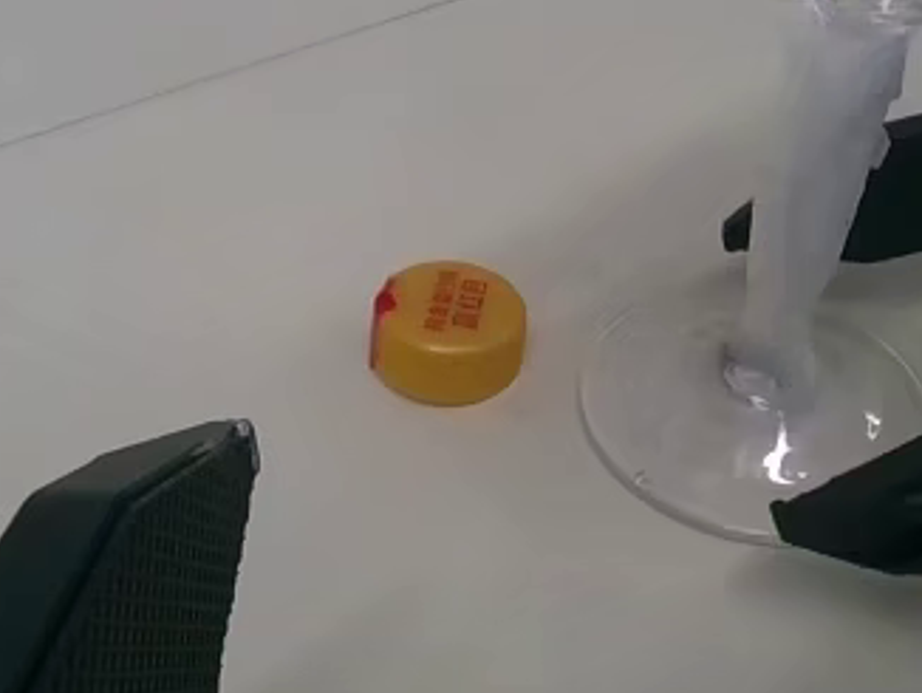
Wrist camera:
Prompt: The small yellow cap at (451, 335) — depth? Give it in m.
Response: The small yellow cap at (451, 335) sits about 0.207 m away.

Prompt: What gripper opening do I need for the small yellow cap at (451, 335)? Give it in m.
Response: Roughly 0.029 m.

